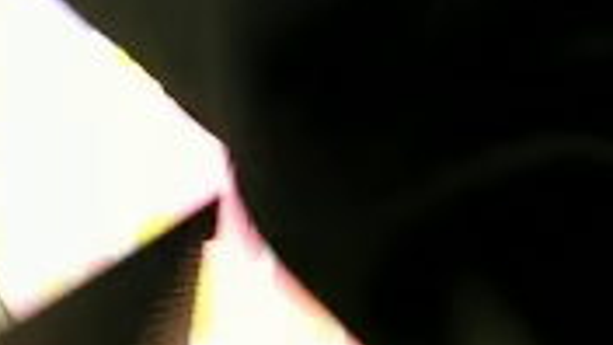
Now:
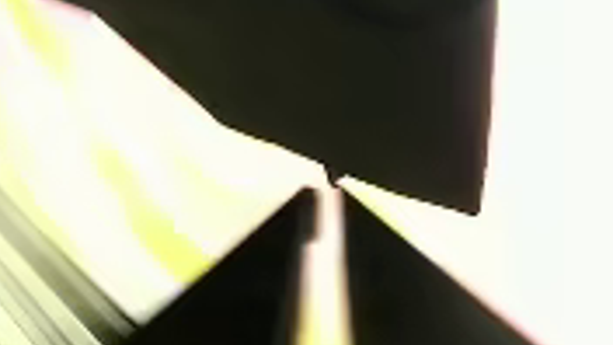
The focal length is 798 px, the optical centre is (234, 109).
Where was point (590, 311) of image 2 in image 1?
out of view
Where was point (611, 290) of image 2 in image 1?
out of view
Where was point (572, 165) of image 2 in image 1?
out of view
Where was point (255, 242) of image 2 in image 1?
on the gripper
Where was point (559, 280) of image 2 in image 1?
out of view
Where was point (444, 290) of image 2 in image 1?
on the gripper
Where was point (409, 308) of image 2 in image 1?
on the gripper
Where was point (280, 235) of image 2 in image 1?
on the gripper
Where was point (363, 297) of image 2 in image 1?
on the gripper
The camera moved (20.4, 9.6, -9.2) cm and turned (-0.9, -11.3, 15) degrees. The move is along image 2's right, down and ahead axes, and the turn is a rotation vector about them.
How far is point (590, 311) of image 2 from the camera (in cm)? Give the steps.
In image 1: out of view, so can't triangulate
Depth by eye ≈ 22.2 cm
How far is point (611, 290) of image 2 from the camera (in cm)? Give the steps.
In image 1: out of view, so can't triangulate
Depth by eye ≈ 21.6 cm
